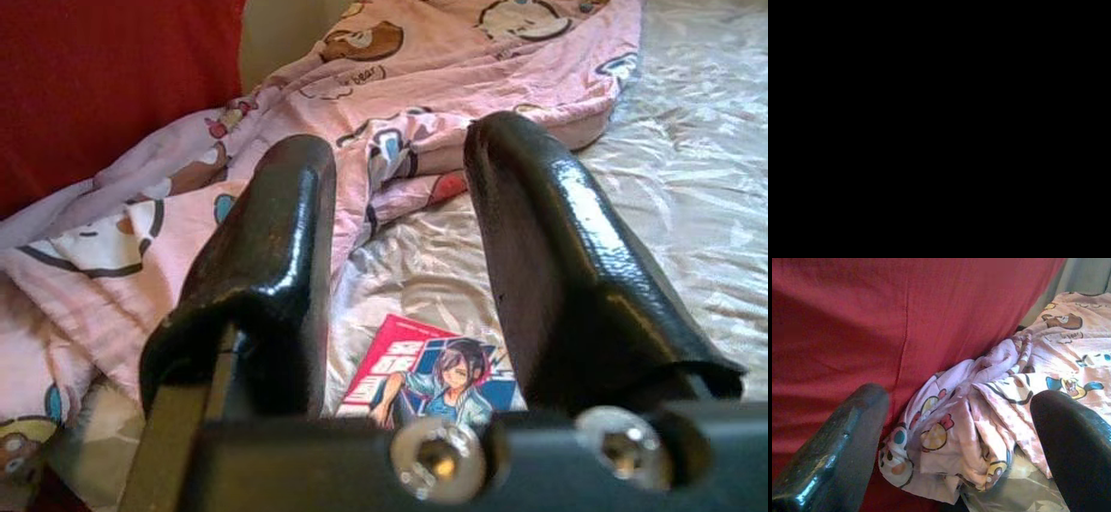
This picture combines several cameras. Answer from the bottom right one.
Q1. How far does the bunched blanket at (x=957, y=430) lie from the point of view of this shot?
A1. 445 mm

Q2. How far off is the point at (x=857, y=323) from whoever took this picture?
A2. 239 mm

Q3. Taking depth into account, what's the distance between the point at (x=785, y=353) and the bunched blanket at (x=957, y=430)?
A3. 319 mm

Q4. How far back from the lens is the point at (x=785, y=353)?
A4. 206 mm

